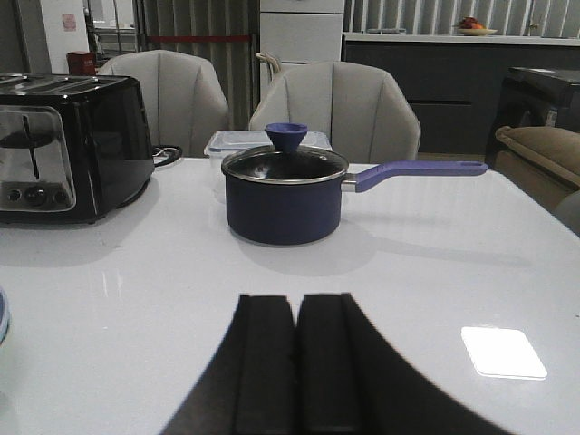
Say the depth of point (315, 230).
Roughly 57.7 centimetres.
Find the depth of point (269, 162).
Roughly 59.6 centimetres.
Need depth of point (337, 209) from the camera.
Roughly 60.2 centimetres.
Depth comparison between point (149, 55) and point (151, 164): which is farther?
Point (149, 55).
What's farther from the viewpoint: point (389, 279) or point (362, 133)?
Point (362, 133).
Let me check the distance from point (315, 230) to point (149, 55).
Roughly 124.7 centimetres.
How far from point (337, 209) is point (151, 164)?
Roughly 36.4 centimetres.
